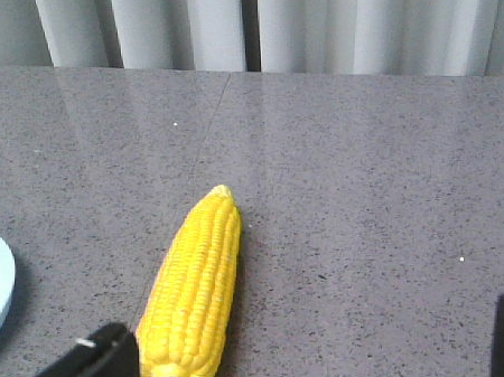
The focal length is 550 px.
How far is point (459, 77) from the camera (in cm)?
67.0
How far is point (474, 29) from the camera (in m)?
0.65
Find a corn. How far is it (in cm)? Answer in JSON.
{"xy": [184, 321], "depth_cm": 29.9}
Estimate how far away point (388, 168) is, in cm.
50.9
